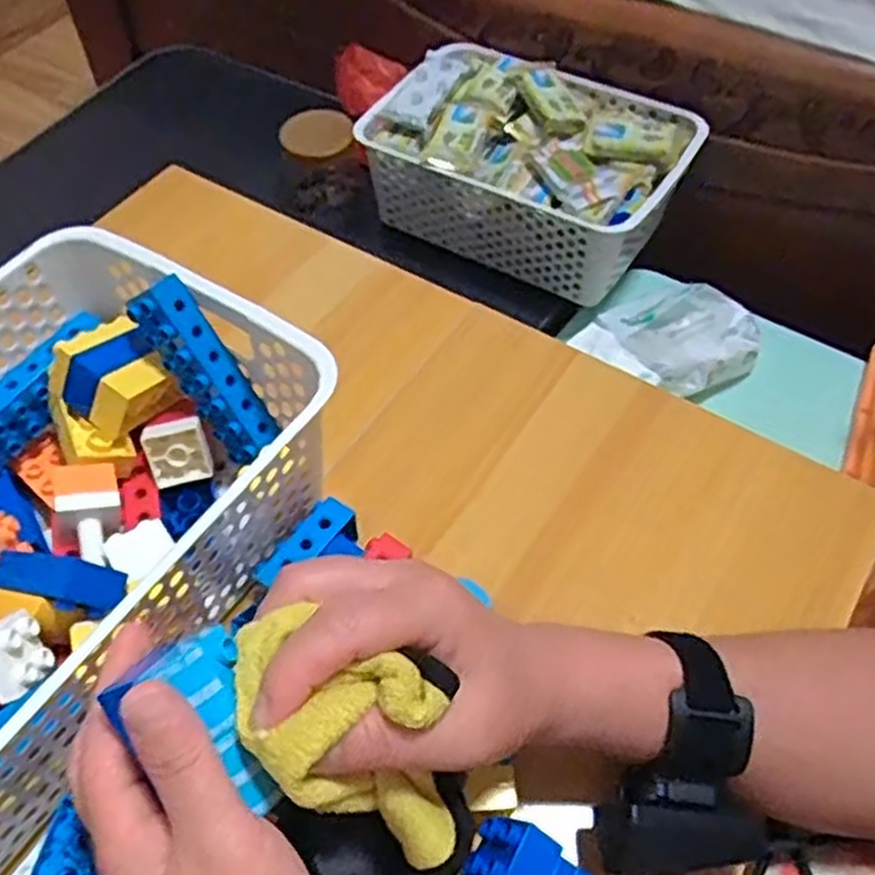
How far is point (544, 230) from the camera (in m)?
0.783
